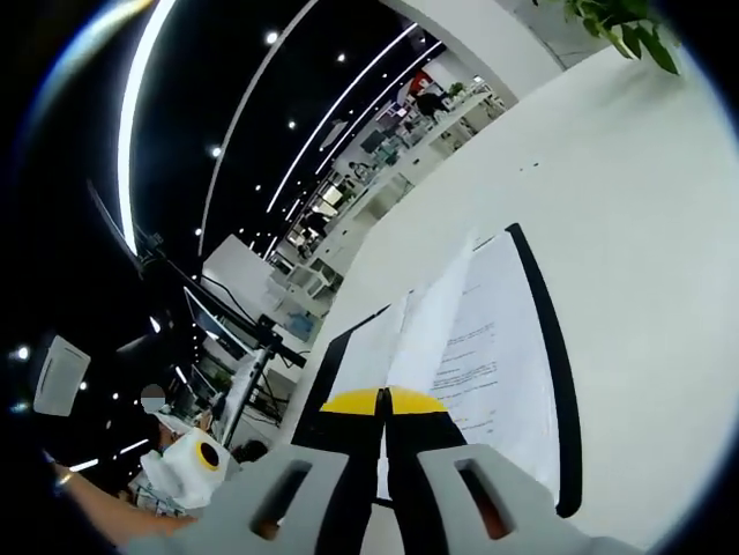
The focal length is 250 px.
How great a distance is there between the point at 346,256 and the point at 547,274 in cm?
263.2

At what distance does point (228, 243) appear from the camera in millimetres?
4211

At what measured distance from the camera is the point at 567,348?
0.14 meters

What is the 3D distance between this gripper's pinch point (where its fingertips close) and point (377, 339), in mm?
267

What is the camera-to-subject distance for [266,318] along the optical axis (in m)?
4.24

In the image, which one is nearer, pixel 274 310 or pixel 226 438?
pixel 226 438

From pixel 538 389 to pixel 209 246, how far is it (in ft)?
17.31

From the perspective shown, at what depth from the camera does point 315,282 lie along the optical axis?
10.590 ft

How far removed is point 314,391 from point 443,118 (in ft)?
10.23

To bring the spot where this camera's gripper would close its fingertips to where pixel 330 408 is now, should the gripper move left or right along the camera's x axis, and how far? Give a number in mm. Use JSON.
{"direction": "left", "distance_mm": 23}

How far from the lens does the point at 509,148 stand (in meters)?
0.44

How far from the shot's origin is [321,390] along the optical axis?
45.0 cm

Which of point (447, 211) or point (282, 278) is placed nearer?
point (447, 211)

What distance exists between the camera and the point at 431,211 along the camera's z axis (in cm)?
61.0

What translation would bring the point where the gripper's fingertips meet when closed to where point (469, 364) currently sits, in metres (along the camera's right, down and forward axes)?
(0.079, 0.014, 0.079)

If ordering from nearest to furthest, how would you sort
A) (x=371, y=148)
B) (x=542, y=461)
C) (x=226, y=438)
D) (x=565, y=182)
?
(x=542, y=461)
(x=565, y=182)
(x=226, y=438)
(x=371, y=148)

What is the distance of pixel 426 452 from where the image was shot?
2.40 inches

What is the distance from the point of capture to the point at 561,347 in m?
0.14

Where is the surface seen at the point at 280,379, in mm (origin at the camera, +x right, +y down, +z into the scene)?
(-771, 756, 1687)

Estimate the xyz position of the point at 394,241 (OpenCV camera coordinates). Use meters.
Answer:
(0.045, -0.121, 0.698)

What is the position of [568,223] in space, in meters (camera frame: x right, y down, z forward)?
(0.209, -0.065, 0.203)

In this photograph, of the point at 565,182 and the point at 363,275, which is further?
the point at 363,275

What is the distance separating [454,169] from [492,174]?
27.7 centimetres

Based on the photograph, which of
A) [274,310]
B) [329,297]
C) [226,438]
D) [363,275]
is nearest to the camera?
[226,438]

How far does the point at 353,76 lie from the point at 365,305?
5.17 m

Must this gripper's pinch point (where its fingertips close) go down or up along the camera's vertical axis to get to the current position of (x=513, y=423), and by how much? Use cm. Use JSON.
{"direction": "down", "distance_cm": 3.6}

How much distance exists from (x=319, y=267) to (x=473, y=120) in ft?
12.53
